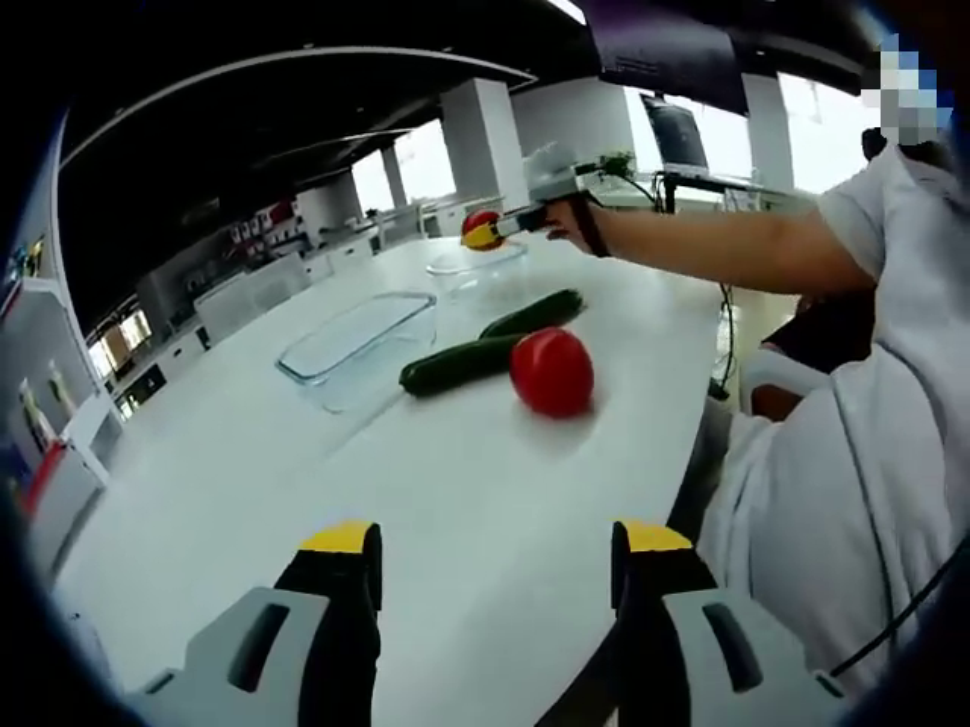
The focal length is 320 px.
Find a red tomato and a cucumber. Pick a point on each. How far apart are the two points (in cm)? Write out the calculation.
Red tomato: pixel (550, 359), depth ~ 23.0 cm
Cucumber: pixel (452, 367), depth ~ 30.3 cm
Gap across the image ~ 8.1 cm
Depth gap = 30.3 - 23.0 = 7.3 cm
Straight-line distance = sqrt(gap across the image**2 + depth gap**2) = sqrt(8.1**2 + 7.3**2) = 10.9 cm
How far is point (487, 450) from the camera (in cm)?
23.6
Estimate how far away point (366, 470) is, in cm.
23.8
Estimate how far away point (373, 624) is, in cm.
6.3
